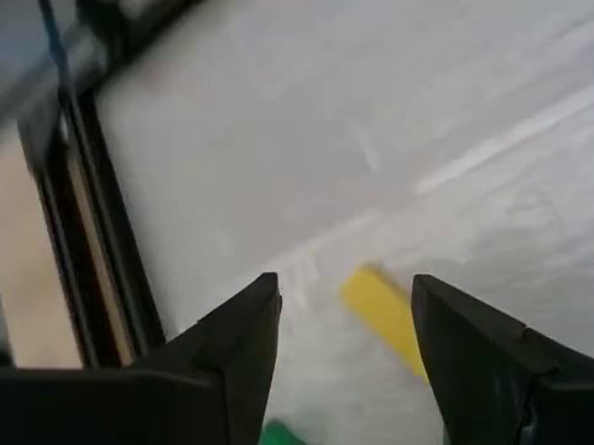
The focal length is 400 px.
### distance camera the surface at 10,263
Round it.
15 in

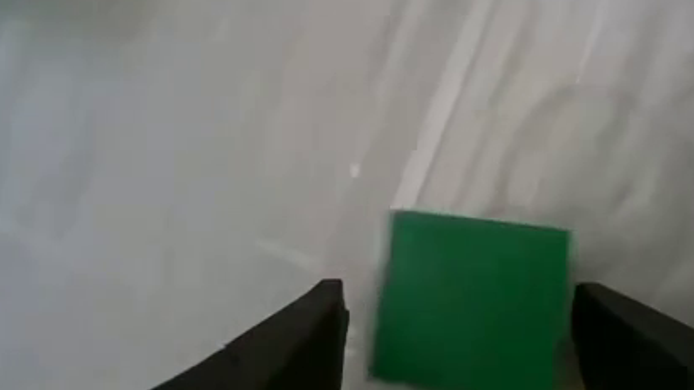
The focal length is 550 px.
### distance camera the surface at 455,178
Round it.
5 in

